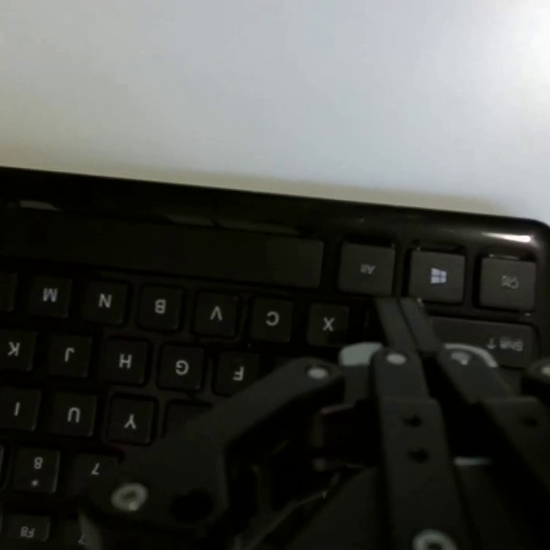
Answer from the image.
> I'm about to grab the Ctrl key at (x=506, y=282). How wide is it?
It measures about 1.9cm.
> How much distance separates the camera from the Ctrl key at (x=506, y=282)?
Close to 18.7cm.
